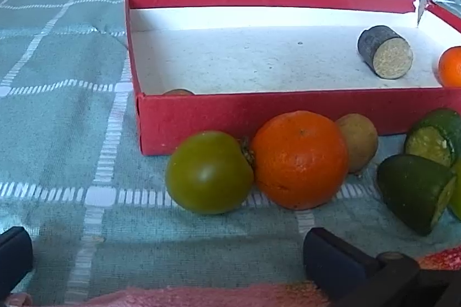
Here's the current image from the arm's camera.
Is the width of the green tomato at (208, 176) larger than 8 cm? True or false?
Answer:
False.
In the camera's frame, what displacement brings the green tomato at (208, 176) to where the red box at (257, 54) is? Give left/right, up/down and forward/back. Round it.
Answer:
Right 5 cm; up 8 cm; forward 15 cm.
